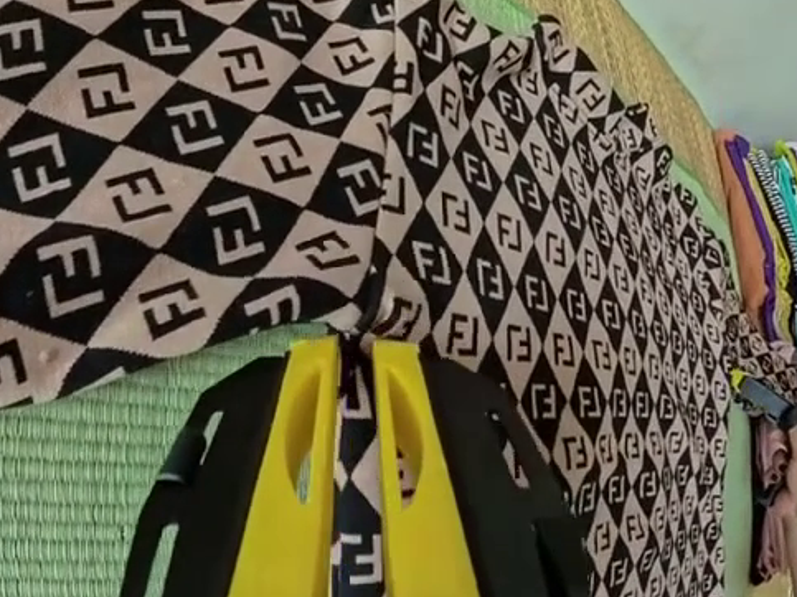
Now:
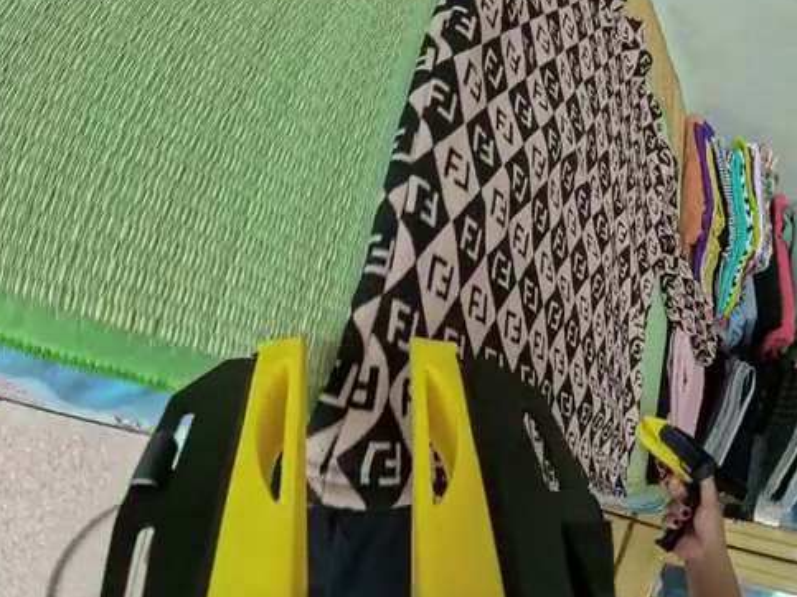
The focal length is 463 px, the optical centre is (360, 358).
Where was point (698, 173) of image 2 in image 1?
[746, 209]
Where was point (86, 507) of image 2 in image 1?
out of view
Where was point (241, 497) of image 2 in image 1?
moved
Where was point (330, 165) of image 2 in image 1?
out of view
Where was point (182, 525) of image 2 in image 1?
on the gripper
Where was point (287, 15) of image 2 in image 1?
out of view
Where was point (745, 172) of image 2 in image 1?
out of view
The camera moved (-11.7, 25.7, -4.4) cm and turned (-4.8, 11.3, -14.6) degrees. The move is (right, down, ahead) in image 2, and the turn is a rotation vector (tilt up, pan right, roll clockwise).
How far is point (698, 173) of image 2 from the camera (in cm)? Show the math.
In image 1: (746, 209)
Lens distortion: too large to triangulate
Depth by eye ≈ 86.0 cm
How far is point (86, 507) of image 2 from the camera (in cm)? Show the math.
In image 1: out of view, so can't triangulate
Depth by eye ≈ 62.6 cm
